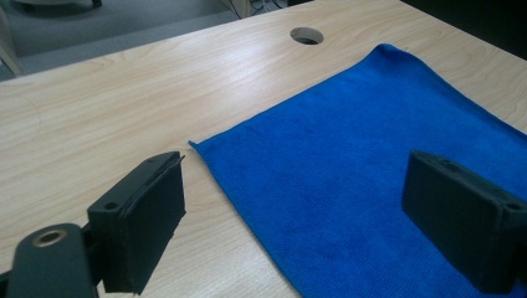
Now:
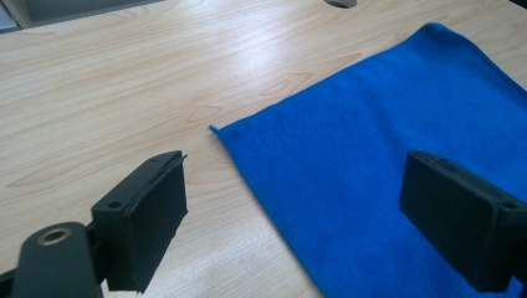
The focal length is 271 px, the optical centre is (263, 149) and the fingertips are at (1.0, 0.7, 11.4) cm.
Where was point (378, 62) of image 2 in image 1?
[340, 80]
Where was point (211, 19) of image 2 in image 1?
[186, 62]
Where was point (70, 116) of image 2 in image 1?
[45, 166]
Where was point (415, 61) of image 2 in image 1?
[373, 77]
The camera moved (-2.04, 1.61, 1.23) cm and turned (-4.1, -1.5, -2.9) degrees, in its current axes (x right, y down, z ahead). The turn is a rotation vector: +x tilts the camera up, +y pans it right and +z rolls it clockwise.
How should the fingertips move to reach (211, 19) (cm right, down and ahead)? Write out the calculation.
Same point in image 1: (186, 62)
Lens distortion: small
With the camera's turn undone = (186, 62) rotated by (4.1, 1.5, 2.9) degrees = (197, 37)
Shift in y = 37 − 19 = 18 px
Pixels from centre = 37 − 149 = -112 px
Depth = (focal length × move down − pixels from centre × move ahead) / shift = (271 × 1.61 − (-112) × 1.23) / 18 = (436.31 − (-137.76)) / 18 = 574.07 / 18 = 31.9 cm
Right of the camera = (x − centre x) × depth / focal length = (211 − 263) × 31.9 / 271 = -6.1 cm
Down from the camera = (y − centre y) × depth / focal length = (19 − 149) × 31.9 / 271 = -15.3 cm
From the fingertips = (right, down, depth) − fingertips = (-6.1, -15.3, 31.9) − (1.0, 0.7, 11.4) = (-7.1, -16.0, 20.5) cm
Would the fingertips close on that exact spot? no
